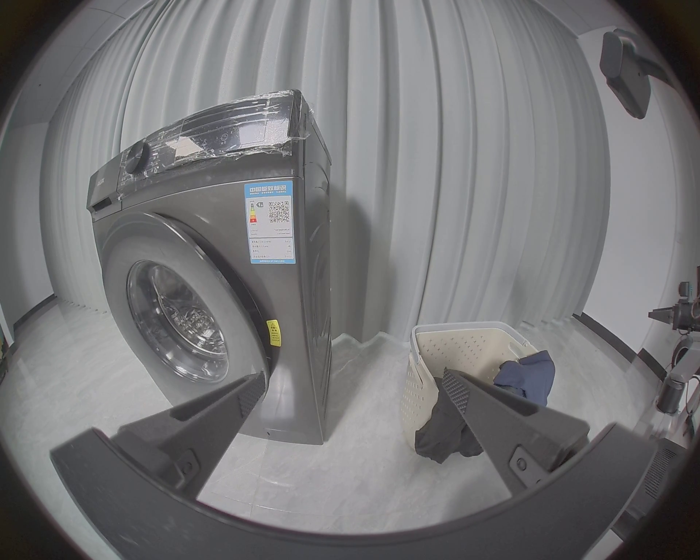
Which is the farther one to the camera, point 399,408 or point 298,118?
point 399,408

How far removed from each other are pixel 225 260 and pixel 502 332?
0.791 m

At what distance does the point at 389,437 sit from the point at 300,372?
1.485ft

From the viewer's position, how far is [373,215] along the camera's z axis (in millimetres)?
717

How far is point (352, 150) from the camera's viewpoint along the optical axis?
2.254ft

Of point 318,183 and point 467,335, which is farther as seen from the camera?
point 467,335

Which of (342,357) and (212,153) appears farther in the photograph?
(342,357)

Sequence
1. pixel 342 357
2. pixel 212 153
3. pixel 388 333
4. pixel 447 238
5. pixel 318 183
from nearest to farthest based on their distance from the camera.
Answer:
pixel 212 153, pixel 318 183, pixel 447 238, pixel 342 357, pixel 388 333

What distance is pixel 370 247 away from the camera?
0.765 meters

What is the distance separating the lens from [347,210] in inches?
31.01

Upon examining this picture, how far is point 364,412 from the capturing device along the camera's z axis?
60.7 cm

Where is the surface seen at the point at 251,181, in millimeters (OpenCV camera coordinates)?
(-126, -126, 211)

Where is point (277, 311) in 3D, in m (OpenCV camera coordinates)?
(-0.112, 0.050, 0.284)

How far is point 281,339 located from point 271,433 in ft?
1.341

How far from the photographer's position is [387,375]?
77.5cm

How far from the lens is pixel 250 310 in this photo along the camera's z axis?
279 millimetres

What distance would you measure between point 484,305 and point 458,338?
1.952 feet

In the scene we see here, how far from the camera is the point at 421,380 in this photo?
42.2cm

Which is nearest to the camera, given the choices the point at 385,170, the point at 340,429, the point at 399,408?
the point at 340,429

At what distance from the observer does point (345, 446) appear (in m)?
0.487

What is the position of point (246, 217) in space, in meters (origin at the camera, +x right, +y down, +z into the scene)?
(-0.138, -0.084, 0.229)

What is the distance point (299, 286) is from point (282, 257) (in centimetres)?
4.8

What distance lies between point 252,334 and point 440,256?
84.4cm
